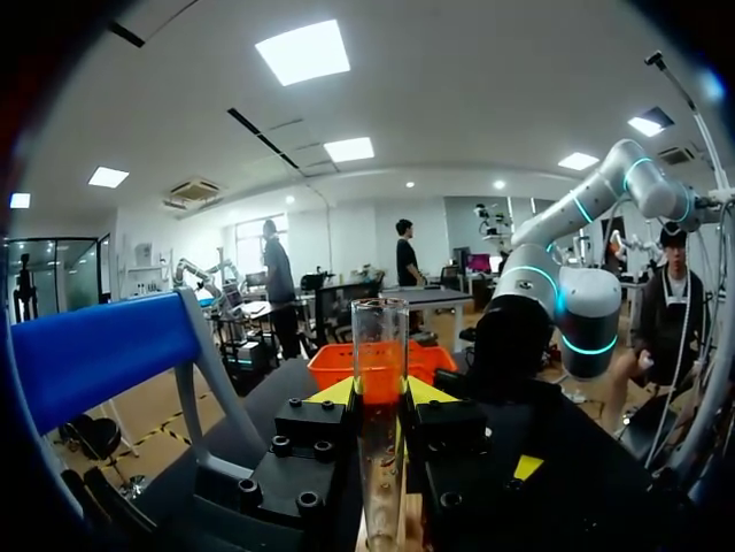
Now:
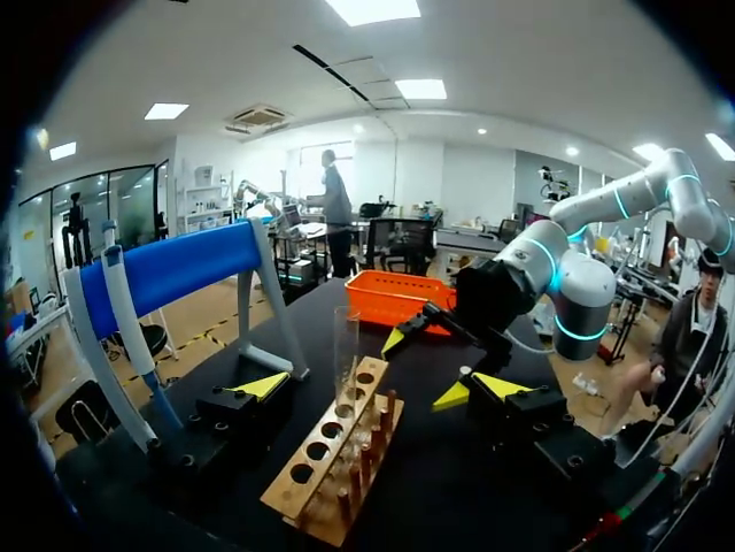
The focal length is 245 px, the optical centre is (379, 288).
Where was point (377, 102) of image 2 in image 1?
[307, 169]
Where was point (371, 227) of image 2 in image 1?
[317, 298]
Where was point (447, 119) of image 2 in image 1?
[375, 177]
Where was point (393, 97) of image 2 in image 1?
[322, 161]
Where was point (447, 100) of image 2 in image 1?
[374, 158]
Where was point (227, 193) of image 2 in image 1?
[168, 274]
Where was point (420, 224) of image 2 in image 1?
[363, 289]
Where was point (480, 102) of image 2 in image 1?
[406, 155]
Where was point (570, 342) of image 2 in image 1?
[586, 360]
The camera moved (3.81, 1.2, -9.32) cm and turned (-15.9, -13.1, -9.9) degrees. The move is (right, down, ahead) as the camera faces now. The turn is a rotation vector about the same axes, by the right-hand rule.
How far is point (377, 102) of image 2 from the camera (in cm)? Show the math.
In image 1: (307, 169)
Lens distortion: too large to triangulate
Estimated depth ~ 292.6 cm
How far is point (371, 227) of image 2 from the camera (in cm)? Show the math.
In image 1: (317, 298)
Lens distortion: small
Corrected for the turn = (317, 298) rotated by (15.9, 13.1, 9.9) degrees = (378, 224)
Disparity in x = 378 - 371 = 7 px, too small to triangulate
Estimated depth ~ 146.1 cm
